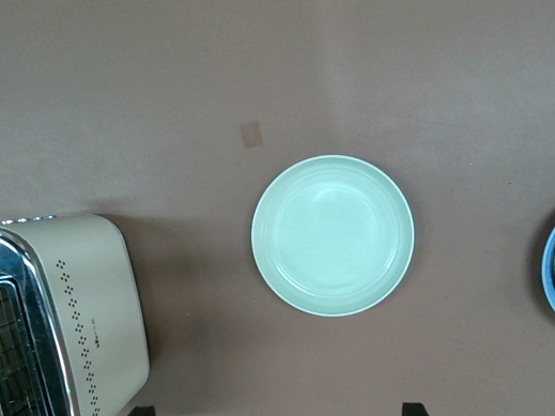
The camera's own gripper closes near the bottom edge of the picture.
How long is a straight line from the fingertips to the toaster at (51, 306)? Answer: 12.4 in
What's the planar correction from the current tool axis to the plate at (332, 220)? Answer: 1.6 in right, 3.0 in up
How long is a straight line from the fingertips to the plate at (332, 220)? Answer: 14.8 in
